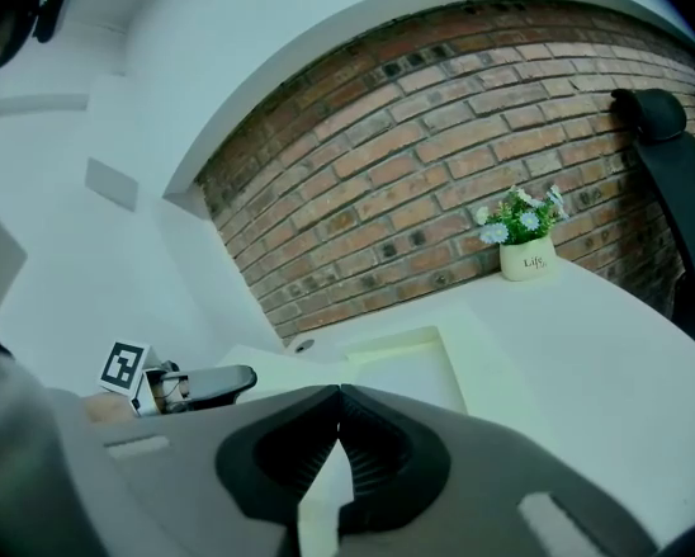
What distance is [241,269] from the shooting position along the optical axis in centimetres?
63.9

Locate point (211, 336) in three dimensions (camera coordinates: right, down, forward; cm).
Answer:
(-41.3, 17.2, 49.0)

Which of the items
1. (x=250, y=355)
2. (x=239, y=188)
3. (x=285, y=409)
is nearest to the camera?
(x=285, y=409)

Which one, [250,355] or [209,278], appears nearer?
[250,355]

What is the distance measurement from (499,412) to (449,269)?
0.382 meters

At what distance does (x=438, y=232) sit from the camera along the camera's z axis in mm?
427

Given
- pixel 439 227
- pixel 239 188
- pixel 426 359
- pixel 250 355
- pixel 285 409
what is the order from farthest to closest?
pixel 239 188
pixel 439 227
pixel 250 355
pixel 426 359
pixel 285 409

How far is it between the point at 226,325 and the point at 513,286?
77.6 centimetres

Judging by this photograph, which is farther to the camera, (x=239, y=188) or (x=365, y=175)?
(x=239, y=188)

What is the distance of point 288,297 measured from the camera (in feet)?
2.016

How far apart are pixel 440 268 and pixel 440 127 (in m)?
0.329

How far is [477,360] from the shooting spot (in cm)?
16.6

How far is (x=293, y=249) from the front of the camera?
0.552 metres

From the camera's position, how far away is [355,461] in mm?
79

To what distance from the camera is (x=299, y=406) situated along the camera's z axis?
7.3 centimetres

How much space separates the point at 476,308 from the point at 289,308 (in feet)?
1.768

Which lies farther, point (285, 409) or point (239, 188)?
point (239, 188)

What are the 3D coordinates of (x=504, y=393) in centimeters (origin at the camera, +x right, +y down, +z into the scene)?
(13.4, 9.5, 12.1)

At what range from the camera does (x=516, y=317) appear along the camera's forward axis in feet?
0.836

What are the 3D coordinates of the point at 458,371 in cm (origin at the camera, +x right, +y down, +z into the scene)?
(11.3, 9.1, 16.6)

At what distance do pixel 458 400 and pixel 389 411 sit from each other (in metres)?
0.190

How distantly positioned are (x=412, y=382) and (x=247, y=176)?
670mm

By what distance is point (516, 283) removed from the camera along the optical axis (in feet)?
1.075
